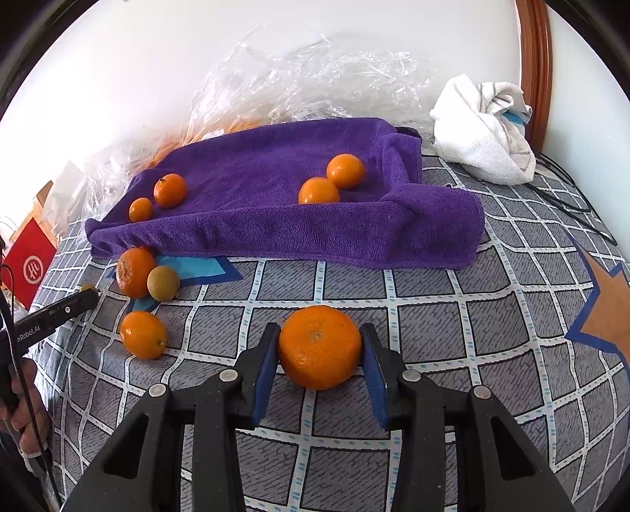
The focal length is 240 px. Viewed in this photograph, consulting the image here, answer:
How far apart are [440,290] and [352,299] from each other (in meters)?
0.055

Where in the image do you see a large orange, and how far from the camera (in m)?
[319, 347], 0.095 m

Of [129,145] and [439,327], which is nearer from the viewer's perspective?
[439,327]

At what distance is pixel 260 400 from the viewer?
0.070 m

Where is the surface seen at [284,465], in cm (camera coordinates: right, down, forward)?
(-1.6, 9.1, 8.4)

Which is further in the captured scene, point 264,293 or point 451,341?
point 264,293

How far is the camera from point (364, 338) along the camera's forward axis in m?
0.104

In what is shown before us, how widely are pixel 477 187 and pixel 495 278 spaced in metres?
0.123

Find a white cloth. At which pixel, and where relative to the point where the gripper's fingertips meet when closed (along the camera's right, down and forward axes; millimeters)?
(484,130), offset (164, -174, 43)

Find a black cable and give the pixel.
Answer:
(580,210)

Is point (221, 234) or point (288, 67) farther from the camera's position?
point (288, 67)

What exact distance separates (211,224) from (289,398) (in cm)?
12.5

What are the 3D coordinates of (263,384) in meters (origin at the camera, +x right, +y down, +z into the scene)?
(-0.020, 0.041, 0.077)

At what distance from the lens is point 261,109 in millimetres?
349

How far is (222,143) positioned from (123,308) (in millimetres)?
265

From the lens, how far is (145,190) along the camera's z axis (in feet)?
0.853

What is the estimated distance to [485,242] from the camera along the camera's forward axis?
14.6 centimetres

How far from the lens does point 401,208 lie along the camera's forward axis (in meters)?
0.134

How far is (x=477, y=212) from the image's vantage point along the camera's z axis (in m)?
0.123

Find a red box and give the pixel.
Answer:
[34,268]

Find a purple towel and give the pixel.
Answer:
[275,205]

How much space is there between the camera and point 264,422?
10.0 centimetres
